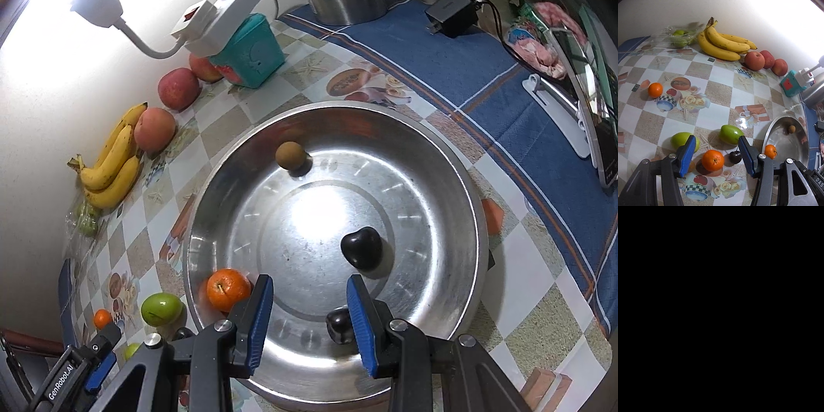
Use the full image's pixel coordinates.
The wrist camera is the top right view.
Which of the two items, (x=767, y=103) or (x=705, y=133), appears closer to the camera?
(x=705, y=133)

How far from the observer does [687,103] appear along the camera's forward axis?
0.669 feet

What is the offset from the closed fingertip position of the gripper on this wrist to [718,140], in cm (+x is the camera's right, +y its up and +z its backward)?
(0.2, -2.8, -5.7)

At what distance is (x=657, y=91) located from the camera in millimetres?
173

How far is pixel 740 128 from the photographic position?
20.8 cm

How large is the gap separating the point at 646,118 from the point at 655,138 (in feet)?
0.166

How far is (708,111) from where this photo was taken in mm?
207

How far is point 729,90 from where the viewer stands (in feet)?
0.811

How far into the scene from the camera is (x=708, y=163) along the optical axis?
0.131 metres

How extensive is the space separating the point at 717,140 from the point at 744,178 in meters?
0.105

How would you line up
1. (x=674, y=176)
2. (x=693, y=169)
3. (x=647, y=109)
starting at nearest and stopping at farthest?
(x=674, y=176), (x=693, y=169), (x=647, y=109)

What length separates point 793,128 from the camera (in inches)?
8.75

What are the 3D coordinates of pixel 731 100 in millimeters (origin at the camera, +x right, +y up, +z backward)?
(25, 6, -235)

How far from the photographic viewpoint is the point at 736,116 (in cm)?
21.8

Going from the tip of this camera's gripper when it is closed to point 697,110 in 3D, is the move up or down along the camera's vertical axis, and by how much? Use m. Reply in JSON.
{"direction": "up", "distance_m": 0.031}

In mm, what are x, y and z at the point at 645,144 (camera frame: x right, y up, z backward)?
(-150, -79, -137)

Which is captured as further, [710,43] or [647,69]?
[710,43]

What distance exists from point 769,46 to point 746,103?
32.0 centimetres

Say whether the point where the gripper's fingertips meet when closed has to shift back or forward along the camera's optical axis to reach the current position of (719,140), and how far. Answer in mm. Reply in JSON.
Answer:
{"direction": "forward", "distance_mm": 57}

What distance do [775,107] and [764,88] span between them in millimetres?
71

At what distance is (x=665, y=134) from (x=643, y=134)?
53 millimetres

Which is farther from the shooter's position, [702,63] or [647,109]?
[702,63]

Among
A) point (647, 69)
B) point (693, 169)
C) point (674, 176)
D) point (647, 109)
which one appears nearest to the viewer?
point (674, 176)

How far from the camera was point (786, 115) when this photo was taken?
22.4 cm

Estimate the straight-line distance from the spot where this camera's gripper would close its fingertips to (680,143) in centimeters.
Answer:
6.1

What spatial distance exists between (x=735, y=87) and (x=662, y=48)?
0.998 feet

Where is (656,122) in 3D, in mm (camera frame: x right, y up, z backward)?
(-131, -37, -166)
